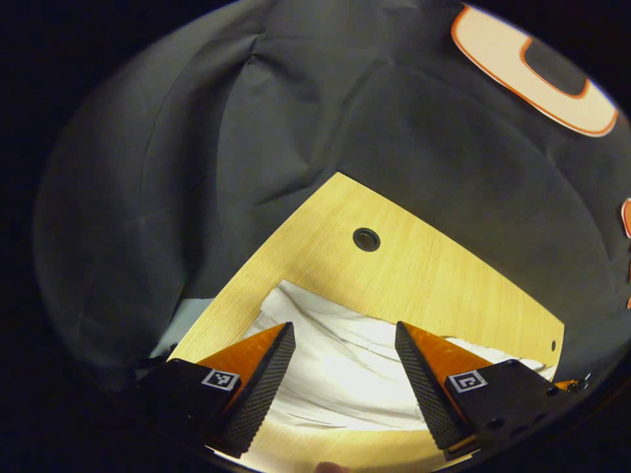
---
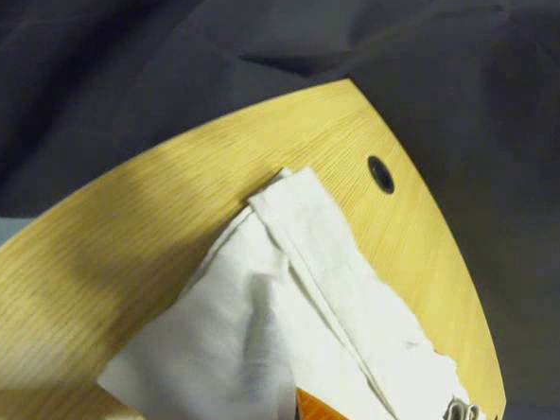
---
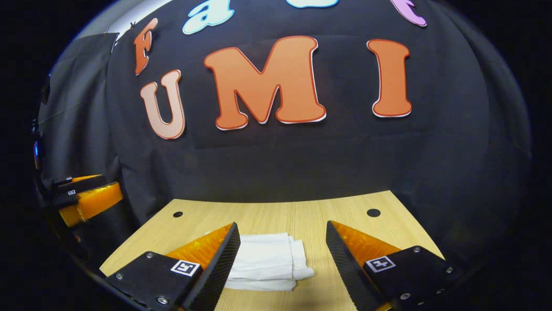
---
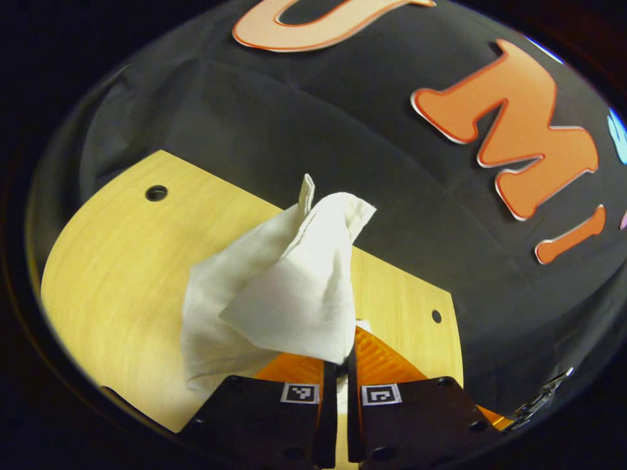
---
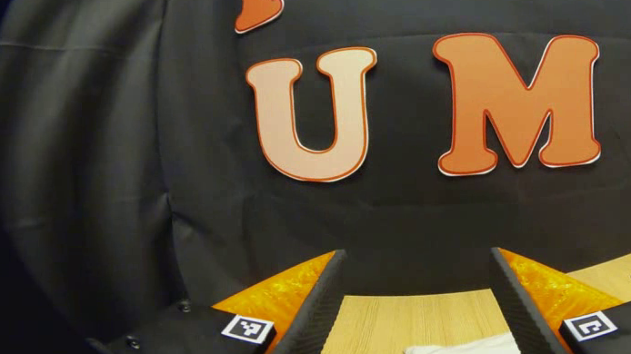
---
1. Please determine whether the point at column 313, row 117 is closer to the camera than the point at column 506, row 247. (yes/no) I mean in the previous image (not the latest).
Yes
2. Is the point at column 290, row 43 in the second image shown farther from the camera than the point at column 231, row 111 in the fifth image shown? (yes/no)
No
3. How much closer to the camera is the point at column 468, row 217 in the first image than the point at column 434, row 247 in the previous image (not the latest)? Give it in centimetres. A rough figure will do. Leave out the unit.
9
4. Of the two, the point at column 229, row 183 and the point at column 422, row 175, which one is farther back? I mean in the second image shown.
point at column 422, row 175
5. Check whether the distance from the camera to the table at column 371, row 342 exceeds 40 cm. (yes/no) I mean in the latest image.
Yes
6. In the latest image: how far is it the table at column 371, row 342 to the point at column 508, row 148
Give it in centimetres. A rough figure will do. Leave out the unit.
56
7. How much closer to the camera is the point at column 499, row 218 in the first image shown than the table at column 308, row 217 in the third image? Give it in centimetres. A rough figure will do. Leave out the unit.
28
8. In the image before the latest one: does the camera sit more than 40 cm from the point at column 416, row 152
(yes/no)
No
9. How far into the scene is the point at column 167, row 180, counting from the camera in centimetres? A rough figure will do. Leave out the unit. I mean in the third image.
82
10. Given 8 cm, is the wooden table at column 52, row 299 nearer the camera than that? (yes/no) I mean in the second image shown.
No
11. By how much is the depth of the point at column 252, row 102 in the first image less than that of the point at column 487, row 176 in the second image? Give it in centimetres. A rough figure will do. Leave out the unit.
14
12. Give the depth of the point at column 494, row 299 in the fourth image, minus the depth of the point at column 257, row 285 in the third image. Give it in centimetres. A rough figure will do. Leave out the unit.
24
